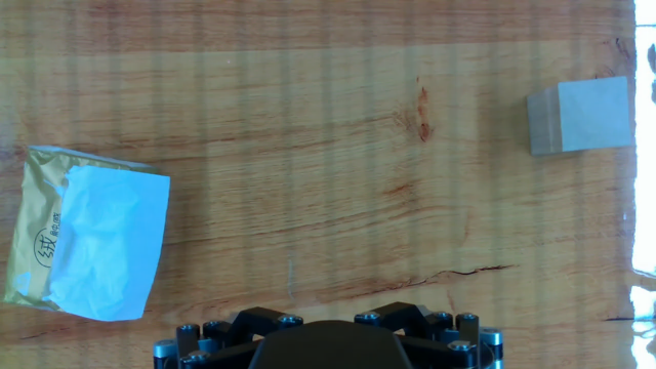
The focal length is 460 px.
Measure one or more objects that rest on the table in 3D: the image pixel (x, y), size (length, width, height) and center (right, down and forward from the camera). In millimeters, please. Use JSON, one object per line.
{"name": "white box", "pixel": [585, 114], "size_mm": [64, 58, 62], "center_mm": [222, -59, 420]}

